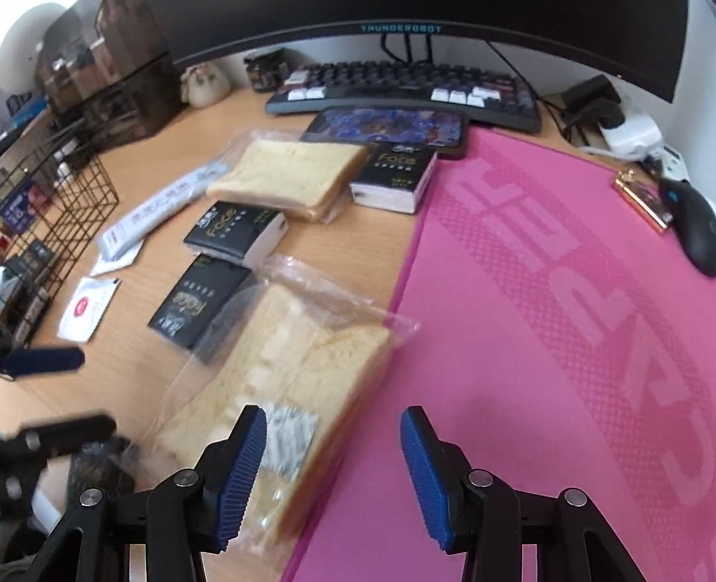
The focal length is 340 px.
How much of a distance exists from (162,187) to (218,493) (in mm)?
347

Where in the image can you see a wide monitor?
[388,1]

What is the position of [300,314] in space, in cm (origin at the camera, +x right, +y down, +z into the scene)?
(-2.9, 1.1, 16.6)

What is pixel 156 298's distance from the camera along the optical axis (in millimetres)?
216

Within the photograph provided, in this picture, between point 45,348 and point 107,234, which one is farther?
point 107,234

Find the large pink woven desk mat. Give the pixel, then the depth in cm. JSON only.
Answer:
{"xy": [578, 342], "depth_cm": 15.8}

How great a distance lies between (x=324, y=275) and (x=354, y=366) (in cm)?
7.6

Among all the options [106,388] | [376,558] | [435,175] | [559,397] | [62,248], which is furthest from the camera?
[62,248]

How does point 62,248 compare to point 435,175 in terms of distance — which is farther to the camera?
point 62,248

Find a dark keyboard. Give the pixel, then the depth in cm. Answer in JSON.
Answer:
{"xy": [404, 89], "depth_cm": 31.6}

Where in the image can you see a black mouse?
(695, 229)

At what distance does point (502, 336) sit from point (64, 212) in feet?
1.868

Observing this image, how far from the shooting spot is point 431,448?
0.286 feet

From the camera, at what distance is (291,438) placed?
131mm

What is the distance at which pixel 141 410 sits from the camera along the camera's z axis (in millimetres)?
165

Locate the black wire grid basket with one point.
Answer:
(46, 223)

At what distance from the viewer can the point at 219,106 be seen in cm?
43.2

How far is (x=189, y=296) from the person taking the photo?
0.186 metres

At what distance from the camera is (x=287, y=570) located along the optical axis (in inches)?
4.35

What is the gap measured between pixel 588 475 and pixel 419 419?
0.347 ft

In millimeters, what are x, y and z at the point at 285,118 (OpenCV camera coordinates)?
(-81, -206, 353)

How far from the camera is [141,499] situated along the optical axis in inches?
2.36

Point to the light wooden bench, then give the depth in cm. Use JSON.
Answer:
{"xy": [160, 142], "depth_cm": 39.6}
